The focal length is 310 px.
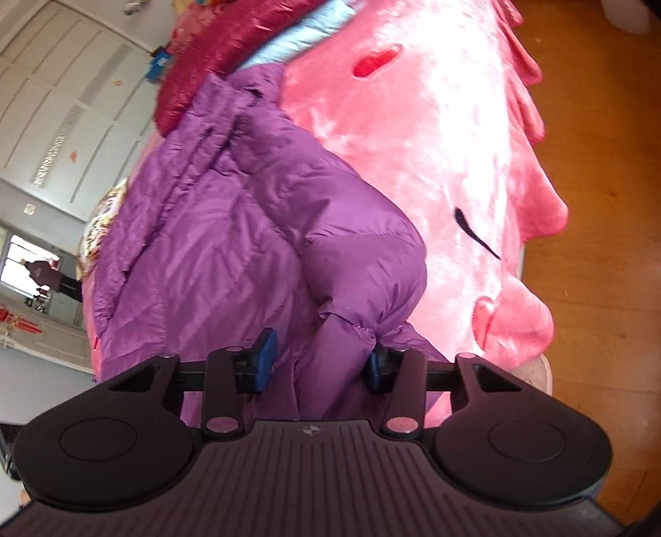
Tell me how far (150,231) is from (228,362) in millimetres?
290

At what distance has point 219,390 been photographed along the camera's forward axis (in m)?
0.072

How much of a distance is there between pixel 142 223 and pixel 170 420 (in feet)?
1.077

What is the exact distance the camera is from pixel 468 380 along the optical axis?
0.074m

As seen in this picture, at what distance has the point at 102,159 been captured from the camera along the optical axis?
1799mm

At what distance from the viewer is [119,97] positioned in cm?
179.2

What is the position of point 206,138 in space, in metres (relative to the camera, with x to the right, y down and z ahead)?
(-0.130, -0.147, 0.285)

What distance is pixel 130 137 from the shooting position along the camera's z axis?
6.357ft

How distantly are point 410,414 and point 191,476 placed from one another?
4.9 cm

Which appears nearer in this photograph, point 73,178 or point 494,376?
point 494,376

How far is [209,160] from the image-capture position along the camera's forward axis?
0.940 feet

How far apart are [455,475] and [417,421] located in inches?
0.75

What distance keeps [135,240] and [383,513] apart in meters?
0.374

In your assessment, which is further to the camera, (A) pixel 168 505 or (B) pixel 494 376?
(B) pixel 494 376

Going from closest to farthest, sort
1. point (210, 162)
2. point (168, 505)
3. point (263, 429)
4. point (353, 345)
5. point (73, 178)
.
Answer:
point (168, 505), point (263, 429), point (353, 345), point (210, 162), point (73, 178)

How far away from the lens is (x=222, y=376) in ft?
0.259

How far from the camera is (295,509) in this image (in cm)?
3.8

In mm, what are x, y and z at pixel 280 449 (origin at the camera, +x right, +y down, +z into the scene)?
(-9, 32, 51)

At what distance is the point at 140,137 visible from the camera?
2.006 meters

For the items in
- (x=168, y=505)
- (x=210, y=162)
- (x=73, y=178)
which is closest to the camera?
(x=168, y=505)

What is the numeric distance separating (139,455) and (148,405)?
0.017 metres

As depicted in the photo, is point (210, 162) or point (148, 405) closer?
point (148, 405)

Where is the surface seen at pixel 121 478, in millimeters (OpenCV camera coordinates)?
(-38, 37, 37)
